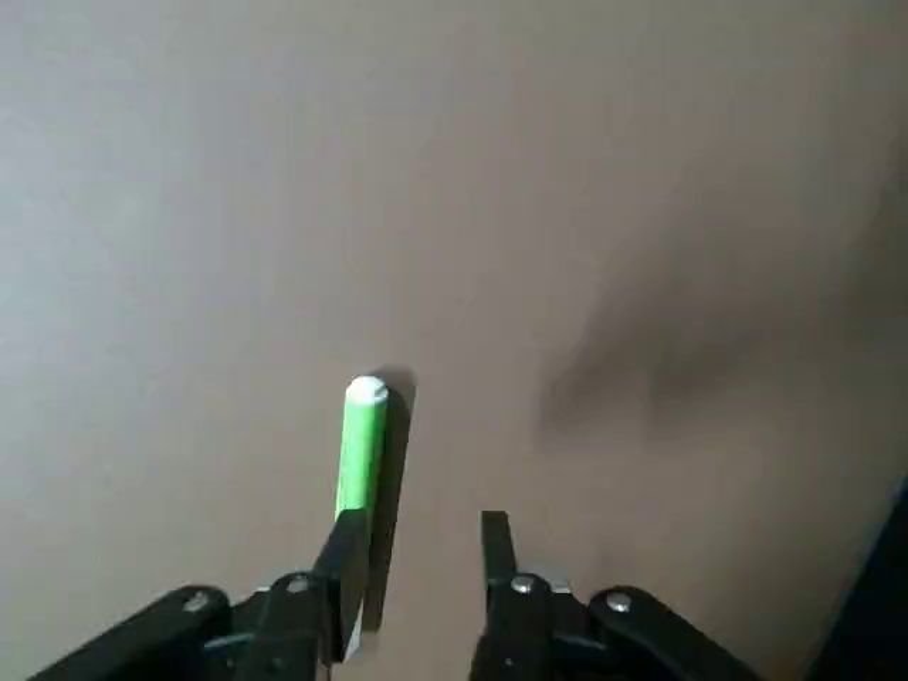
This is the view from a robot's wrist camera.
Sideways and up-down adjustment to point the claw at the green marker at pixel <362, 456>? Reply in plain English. To line the gripper up with the green marker at pixel <362, 456>, it should move 1.1 inches left and 0.2 inches up.
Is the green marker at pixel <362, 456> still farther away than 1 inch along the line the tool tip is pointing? Yes
